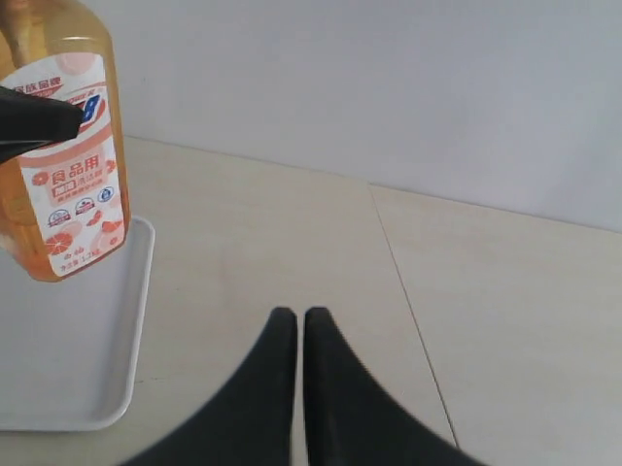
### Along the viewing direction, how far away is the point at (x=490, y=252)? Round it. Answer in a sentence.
In camera coordinates, the point at (x=490, y=252) has a depth of 0.79 metres.

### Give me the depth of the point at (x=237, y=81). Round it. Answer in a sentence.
The point at (x=237, y=81) appears at a camera distance of 0.68 metres.

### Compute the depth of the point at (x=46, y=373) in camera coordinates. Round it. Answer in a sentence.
The estimated depth of the point at (x=46, y=373) from the camera is 0.44 metres.

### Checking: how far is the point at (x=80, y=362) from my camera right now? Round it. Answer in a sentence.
Relative to the camera, the point at (x=80, y=362) sits at a depth of 0.45 metres.

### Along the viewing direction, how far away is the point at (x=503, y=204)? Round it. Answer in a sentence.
From where the picture was taken, the point at (x=503, y=204) is about 0.90 metres away.

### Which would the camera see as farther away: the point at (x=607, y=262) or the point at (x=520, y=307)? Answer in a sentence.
Seen from the camera, of the point at (x=607, y=262) and the point at (x=520, y=307) the further one is the point at (x=607, y=262).

